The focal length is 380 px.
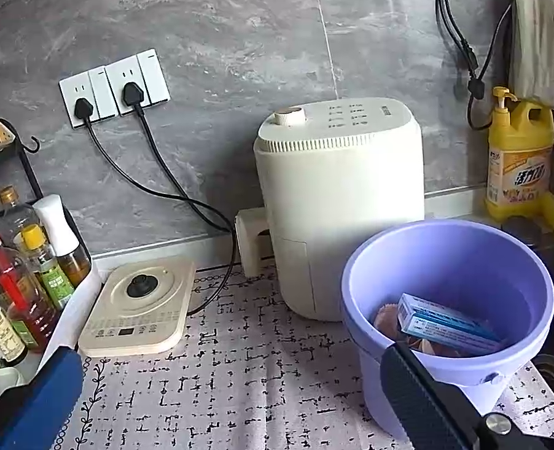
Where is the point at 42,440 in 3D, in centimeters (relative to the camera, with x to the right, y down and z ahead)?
(-5.9, 5.6, 7.2)

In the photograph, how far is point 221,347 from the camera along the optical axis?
1.631ft

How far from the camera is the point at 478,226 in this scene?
1.158 feet

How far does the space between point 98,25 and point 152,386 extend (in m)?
0.55

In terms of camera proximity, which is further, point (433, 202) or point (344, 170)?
point (433, 202)

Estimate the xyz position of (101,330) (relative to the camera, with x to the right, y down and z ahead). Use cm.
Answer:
(-26.8, 16.3, 51.9)

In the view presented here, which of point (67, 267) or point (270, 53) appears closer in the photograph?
point (270, 53)

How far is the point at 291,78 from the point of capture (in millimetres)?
560

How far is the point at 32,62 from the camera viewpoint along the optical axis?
49.4 centimetres

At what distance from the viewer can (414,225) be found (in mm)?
377

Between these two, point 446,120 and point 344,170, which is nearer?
point 344,170

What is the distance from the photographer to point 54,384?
0.275ft

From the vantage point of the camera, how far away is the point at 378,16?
20.37 inches

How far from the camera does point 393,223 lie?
16.44 inches

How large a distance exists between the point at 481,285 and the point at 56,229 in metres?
0.64

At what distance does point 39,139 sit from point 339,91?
52.1 cm

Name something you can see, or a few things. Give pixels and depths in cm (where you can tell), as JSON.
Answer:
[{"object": "purple bucket", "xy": [445, 302]}, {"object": "cream appliance", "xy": [340, 199], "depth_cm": 40.4}, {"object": "flat induction cooker", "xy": [137, 308], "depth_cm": 55.6}, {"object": "patterned cloth", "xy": [230, 432], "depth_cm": 37.5}]

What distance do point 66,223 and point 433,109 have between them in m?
0.67
